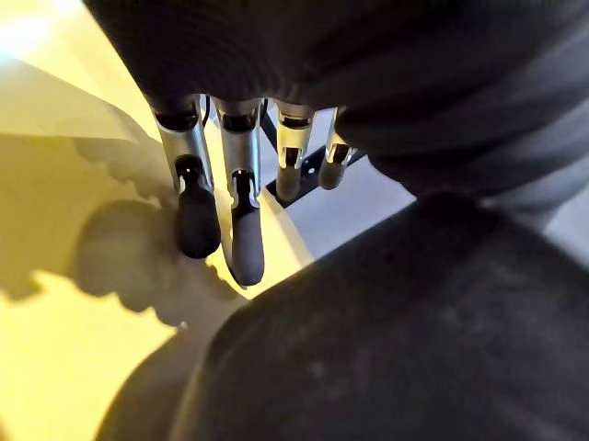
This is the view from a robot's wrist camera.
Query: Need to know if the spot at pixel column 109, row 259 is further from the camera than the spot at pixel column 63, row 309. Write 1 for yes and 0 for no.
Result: 1
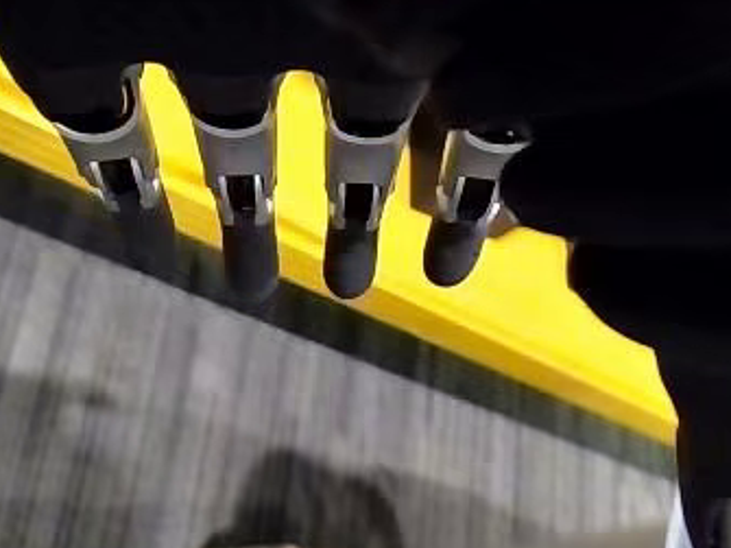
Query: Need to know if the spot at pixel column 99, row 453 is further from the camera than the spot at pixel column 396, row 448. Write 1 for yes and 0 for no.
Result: 0
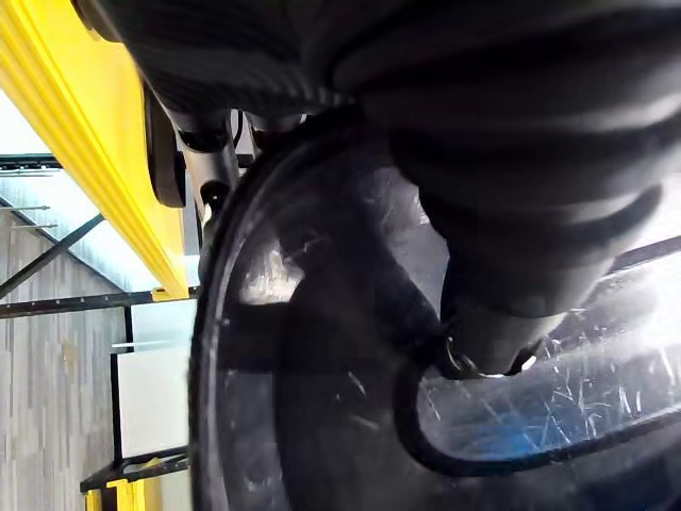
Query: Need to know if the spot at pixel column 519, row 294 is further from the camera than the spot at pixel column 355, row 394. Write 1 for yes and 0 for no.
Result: 0
